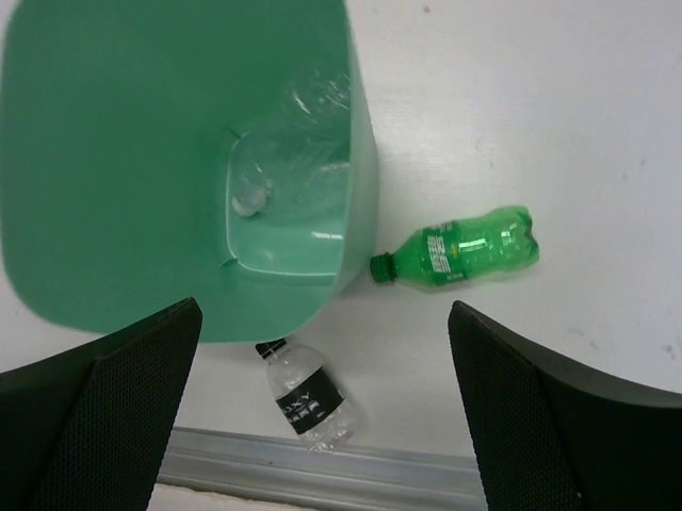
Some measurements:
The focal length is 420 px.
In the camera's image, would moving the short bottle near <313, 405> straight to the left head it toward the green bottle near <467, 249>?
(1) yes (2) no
2
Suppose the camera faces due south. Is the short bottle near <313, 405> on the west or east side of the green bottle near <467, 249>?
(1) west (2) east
2
